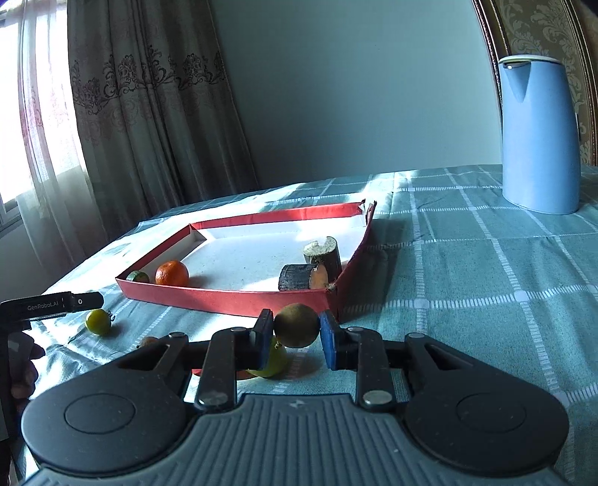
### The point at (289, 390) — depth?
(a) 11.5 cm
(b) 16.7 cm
b

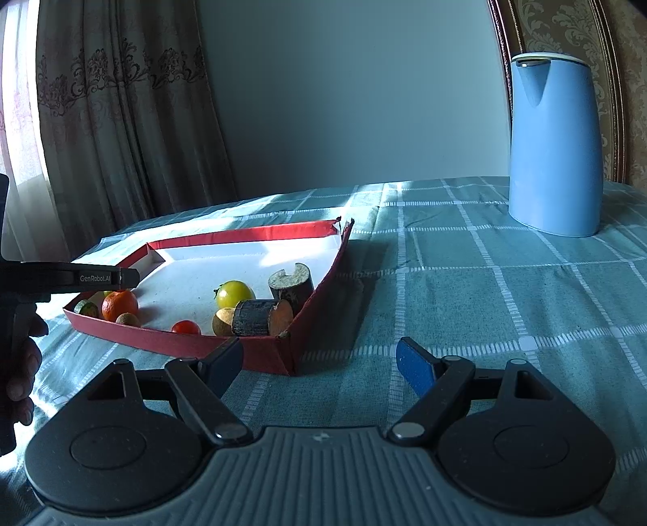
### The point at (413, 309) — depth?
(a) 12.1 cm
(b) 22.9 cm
b

